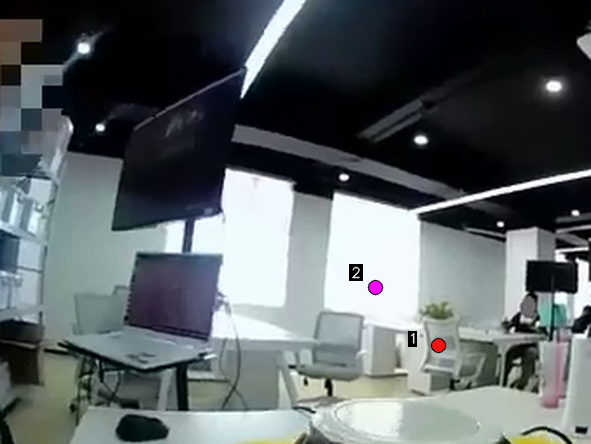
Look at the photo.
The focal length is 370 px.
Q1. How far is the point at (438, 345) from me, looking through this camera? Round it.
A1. Approx. 315 cm

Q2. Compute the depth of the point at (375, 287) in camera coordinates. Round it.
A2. Approx. 519 cm

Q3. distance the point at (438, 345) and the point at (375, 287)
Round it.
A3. Approx. 206 cm

